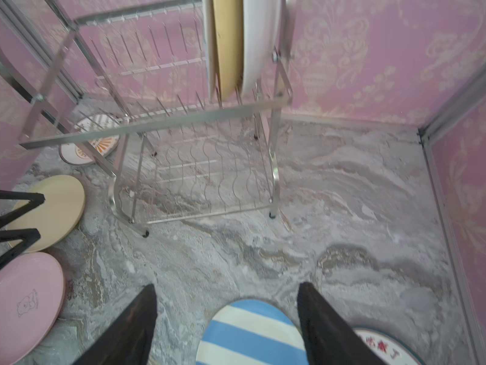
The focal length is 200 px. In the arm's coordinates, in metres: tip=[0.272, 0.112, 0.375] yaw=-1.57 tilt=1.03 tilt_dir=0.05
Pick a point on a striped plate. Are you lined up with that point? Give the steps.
Striped plate: at (252, 335)
Where the gripper would land if lowered vertically: (243, 312)
Offset right in the image ~ 0.016 m
Offset up in the image ~ -0.034 m
Image right, in the arm's axes = (cos(yaw), sin(yaw)) = (cos(-1.57), sin(-1.57)) = (0.001, -1.000)
Image up, in the arm's axes = (-sin(yaw), cos(yaw)) = (1.000, 0.001)
Move = offset right * image right + offset up * image up = 0.016 * (0.001, -1.000) + (-0.034) * (1.000, 0.001) = (-0.034, -0.016) m
Goal = tip + move = (0.272, 0.112) + (-0.034, -0.016) = (0.238, 0.096) m
Distance to move = sqrt((-0.034)**2 + (-0.016)**2) = 0.038 m
Lined up (within 0.02 m)? 0.038 >= 0.02, so no
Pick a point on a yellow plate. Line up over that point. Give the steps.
Yellow plate: at (229, 24)
Where the gripper would land if lowered vertically: (243, 312)
Offset right in the image ~ 0.005 m, ignoring height (the point only appears left of the landing spot because of the viewpoint)
Offset up in the image ~ 0.186 m
Image right, in the arm's axes = (cos(yaw), sin(yaw)) = (cos(-1.57), sin(-1.57)) = (0.001, -1.000)
Image up, in the arm's axes = (-sin(yaw), cos(yaw)) = (1.000, 0.001)
Move = offset right * image right + offset up * image up = 0.005 * (0.001, -1.000) + 0.186 * (1.000, 0.001) = (0.186, -0.005) m
Goal = tip + move = (0.272, 0.112) + (0.186, -0.005) = (0.458, 0.107) m
Distance to move = sqrt(0.186**2 + (-0.005)**2) = 0.186 m
Already lined up (within 0.02 m)? 0.186 >= 0.02, so no
